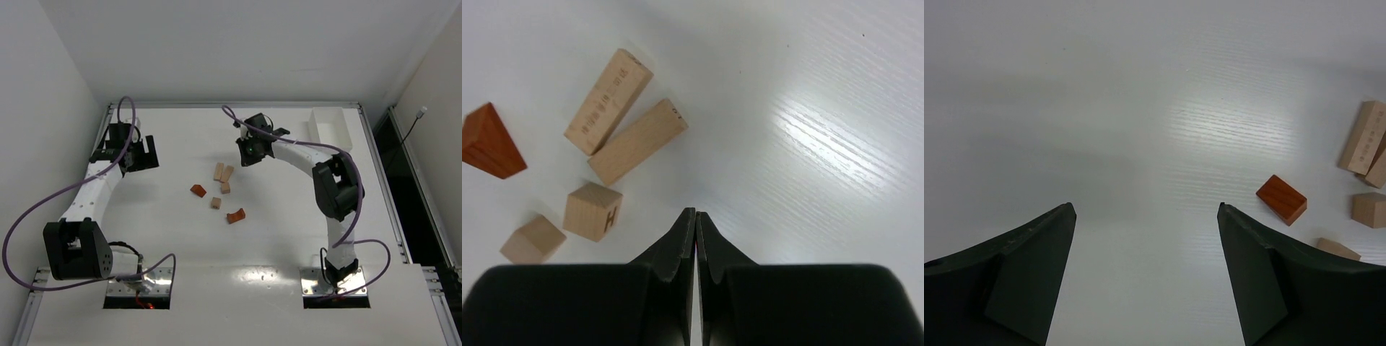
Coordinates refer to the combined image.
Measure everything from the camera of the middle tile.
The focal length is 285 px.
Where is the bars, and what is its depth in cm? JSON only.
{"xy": [638, 140], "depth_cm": 19.6}
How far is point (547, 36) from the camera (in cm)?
20.1
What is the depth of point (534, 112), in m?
0.22
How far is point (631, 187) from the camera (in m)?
0.22
